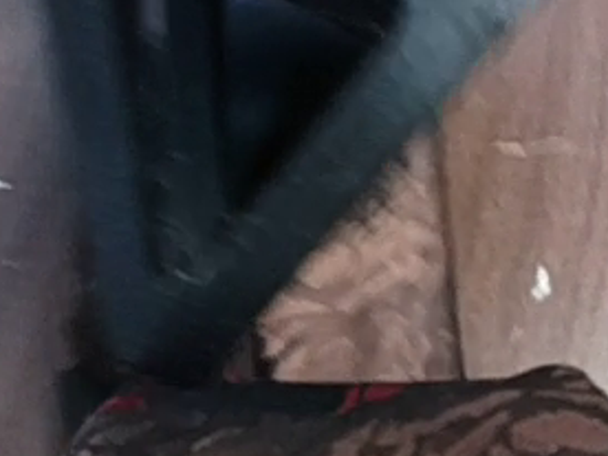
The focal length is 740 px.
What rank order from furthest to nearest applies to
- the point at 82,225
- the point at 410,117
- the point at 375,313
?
1. the point at 82,225
2. the point at 375,313
3. the point at 410,117

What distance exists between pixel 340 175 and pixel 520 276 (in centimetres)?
6.8

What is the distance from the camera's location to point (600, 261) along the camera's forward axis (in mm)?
143

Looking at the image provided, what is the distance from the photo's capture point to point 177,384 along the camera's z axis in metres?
0.105

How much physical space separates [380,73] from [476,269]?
7.3 cm

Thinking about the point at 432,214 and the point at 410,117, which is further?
the point at 432,214

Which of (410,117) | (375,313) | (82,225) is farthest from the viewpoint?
(82,225)

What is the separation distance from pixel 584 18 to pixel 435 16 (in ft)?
0.385

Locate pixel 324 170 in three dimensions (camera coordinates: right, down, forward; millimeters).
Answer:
(3, -7, 89)

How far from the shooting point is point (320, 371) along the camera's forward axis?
130 mm

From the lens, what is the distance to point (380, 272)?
0.142m

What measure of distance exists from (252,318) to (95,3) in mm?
46

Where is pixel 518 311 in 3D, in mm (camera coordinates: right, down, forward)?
(42, 17, 140)

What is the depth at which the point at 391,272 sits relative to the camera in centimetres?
14.3

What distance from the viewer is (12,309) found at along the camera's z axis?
150 mm

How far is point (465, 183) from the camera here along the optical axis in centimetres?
15.5

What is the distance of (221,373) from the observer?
0.104 metres

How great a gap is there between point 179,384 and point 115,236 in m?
0.024

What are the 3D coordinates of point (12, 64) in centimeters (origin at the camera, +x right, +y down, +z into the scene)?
(-7.9, -4.3, 18.6)

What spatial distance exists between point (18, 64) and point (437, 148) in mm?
112

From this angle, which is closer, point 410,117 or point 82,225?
point 410,117

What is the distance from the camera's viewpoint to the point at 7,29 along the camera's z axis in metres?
0.192
